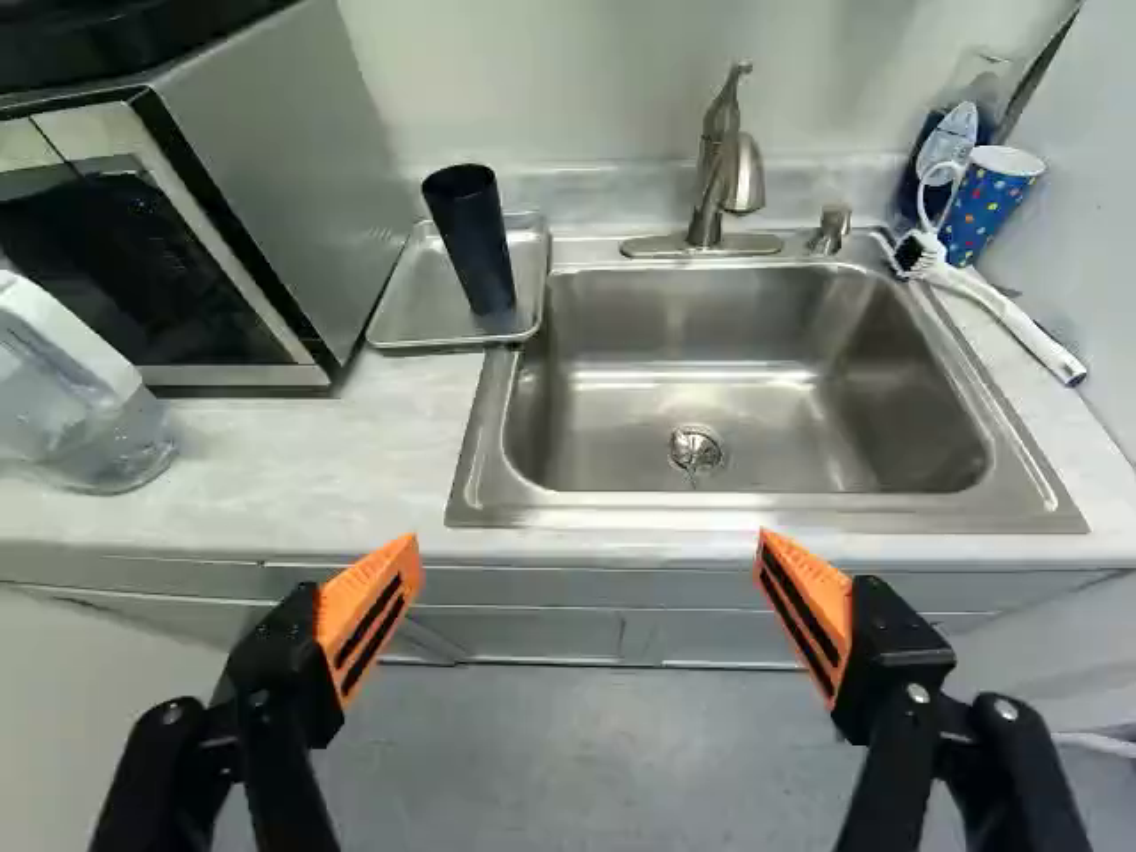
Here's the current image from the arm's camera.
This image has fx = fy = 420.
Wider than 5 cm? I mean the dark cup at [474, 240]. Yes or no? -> yes
